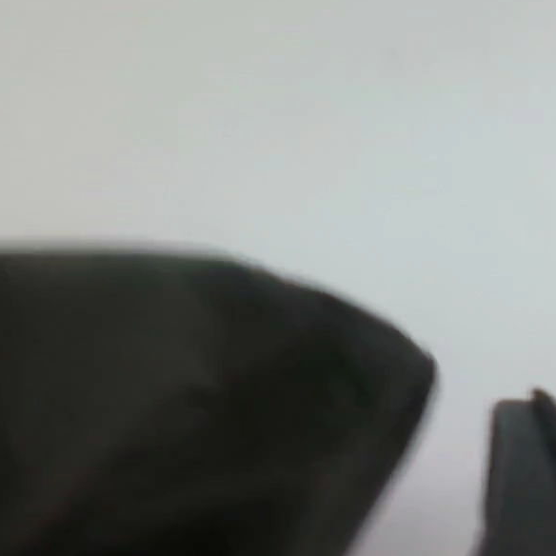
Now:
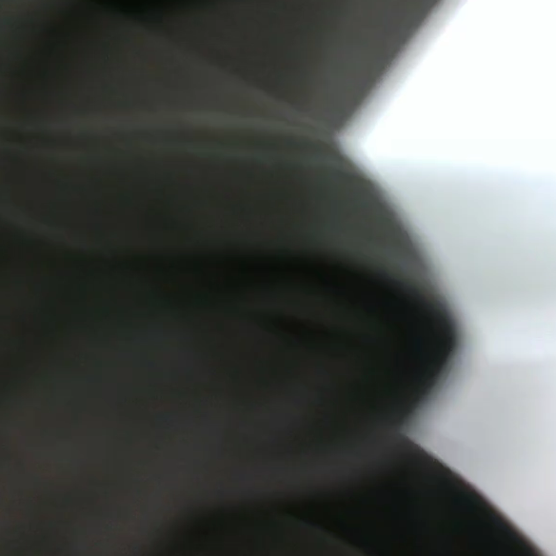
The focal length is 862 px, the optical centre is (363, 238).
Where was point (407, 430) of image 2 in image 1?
out of view
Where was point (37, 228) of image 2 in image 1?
out of view
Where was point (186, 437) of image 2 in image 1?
out of view
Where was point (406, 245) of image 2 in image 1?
out of view
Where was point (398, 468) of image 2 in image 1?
out of view
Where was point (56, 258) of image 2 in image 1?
out of view
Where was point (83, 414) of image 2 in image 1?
out of view
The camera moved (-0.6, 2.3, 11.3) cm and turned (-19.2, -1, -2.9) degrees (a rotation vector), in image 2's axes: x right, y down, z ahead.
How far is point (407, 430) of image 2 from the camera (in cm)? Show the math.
In image 1: out of view, so can't triangulate
Depth by eye: about 15.6 cm
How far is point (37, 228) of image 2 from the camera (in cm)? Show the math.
In image 1: out of view, so can't triangulate
Depth by eye: about 14.2 cm
